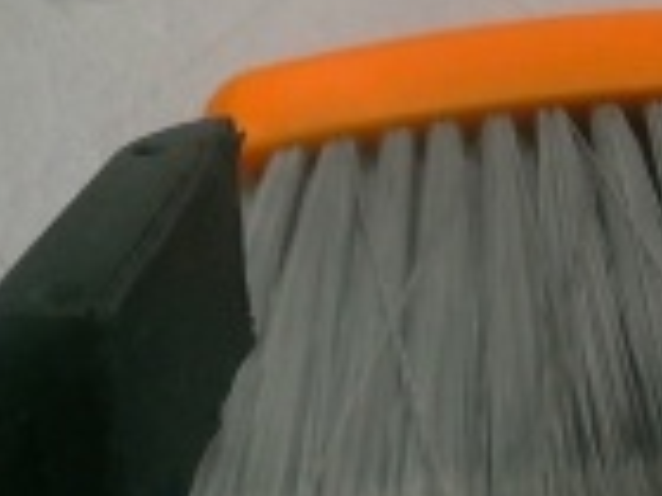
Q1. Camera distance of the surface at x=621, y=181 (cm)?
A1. about 14.1 cm

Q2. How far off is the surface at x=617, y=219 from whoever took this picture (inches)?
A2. about 5.5 in

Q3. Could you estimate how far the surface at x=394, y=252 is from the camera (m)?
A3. about 0.143 m

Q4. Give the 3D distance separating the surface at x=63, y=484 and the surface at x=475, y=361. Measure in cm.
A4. about 6.7 cm

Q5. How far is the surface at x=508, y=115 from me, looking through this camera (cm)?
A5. about 15.2 cm

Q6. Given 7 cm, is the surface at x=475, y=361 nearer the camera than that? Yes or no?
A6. no

